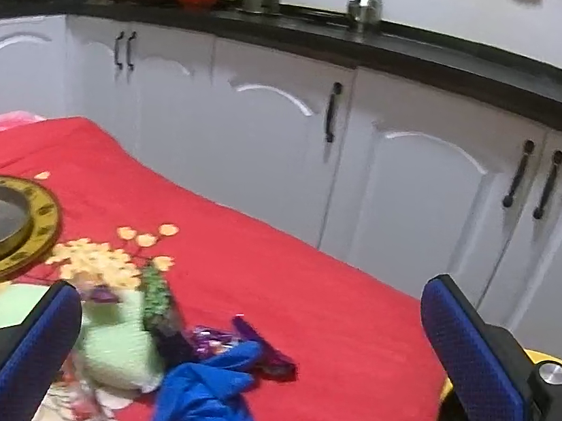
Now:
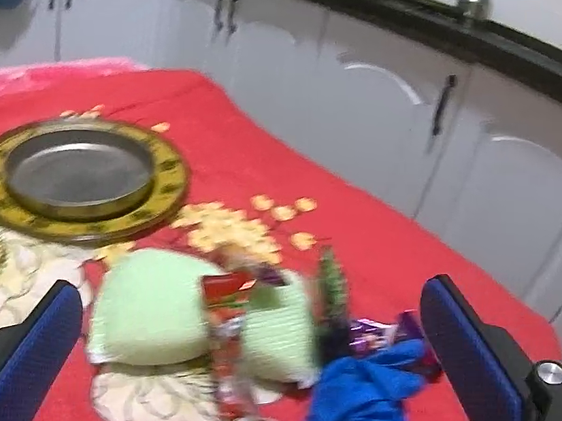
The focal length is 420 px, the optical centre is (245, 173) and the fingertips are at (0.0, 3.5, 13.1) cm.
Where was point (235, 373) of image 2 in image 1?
[81, 381]
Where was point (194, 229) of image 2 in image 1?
[64, 264]
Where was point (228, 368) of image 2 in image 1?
[73, 378]
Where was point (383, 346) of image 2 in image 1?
[224, 350]
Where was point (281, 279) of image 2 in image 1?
[116, 298]
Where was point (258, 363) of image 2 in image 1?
[101, 372]
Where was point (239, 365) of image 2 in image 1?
[84, 375]
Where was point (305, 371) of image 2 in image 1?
[145, 376]
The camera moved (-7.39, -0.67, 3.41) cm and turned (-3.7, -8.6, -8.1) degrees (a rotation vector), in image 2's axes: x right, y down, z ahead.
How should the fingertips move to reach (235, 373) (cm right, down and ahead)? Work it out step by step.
Match in image 1: (81, 381)
Lens distortion: too large to triangulate
Estimated depth ≈ 19.0 cm
Right of the camera ≈ -0.5 cm
Down from the camera ≈ 9.8 cm
From the fingertips = (right, down, depth) − fingertips = (-0.5, 9.8, 19.0) − (0.0, 3.5, 13.1) = (-0.5, 6.3, 5.9) cm
Is that point where the fingertips would close? no
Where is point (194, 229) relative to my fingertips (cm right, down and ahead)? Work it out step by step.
Match in image 1: (64, 264)
Lens distortion: too large to triangulate
Estimated depth ≈ 32.8 cm
Right of the camera ≈ -4.1 cm
Down from the camera ≈ 4.5 cm
From the fingertips = (right, down, depth) − fingertips = (-4.1, 4.5, 32.8) − (0.0, 3.5, 13.1) = (-4.1, 1.0, 19.7) cm
Is that point where the fingertips would close? no
